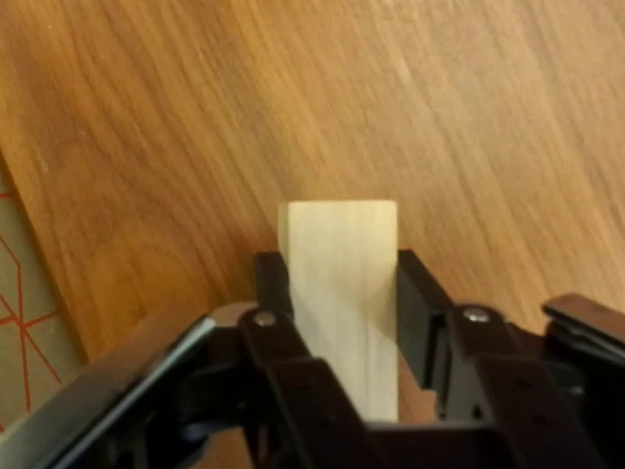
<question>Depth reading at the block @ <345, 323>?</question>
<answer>5.0 inches</answer>
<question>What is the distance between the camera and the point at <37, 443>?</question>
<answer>3.4 inches</answer>
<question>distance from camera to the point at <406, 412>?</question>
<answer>4.4 inches</answer>
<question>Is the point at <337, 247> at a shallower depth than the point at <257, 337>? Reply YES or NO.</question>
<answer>NO</answer>
